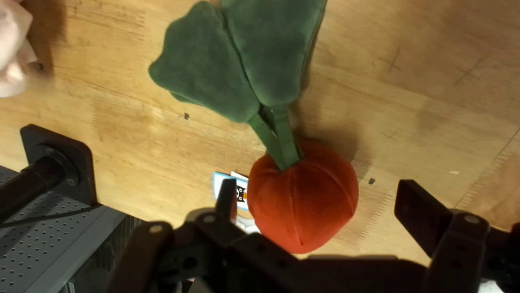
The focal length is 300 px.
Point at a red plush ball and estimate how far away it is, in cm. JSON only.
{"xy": [302, 198], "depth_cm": 18.7}
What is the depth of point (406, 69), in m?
0.19
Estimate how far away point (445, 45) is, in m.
0.18
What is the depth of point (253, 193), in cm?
20.9
